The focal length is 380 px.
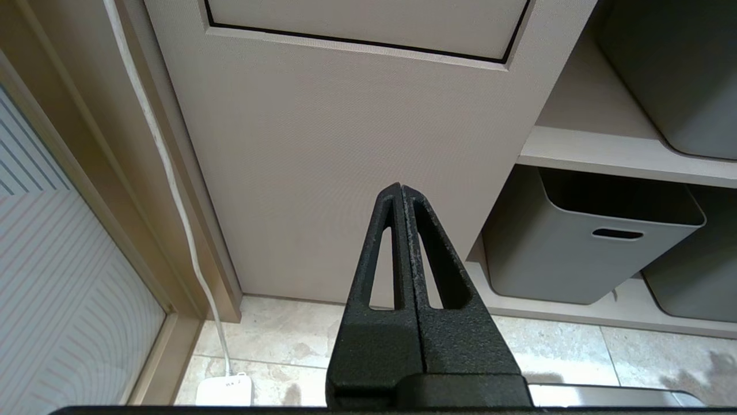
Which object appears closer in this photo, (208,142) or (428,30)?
(428,30)

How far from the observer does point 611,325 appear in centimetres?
83.0

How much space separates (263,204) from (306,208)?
2.50 inches

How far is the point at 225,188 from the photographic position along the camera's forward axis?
539 mm

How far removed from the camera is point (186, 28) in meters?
0.363

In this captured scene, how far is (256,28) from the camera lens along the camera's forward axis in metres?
0.378

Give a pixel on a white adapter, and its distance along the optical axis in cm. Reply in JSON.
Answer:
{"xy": [224, 392], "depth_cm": 66.3}

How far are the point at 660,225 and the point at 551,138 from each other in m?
0.250

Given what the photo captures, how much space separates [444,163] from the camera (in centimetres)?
47.8

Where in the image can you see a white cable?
[169, 173]

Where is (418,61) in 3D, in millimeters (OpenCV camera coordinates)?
(50, -150, 378)

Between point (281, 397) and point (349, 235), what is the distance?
339mm

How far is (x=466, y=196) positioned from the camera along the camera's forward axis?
1.714ft

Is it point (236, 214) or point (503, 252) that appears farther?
point (503, 252)

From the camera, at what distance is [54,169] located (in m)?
0.375

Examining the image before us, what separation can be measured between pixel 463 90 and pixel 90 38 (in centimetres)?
35.0

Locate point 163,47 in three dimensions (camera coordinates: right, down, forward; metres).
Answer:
(-0.206, -0.166, 0.379)

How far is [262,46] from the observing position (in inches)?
14.68

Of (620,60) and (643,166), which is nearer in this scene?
(643,166)
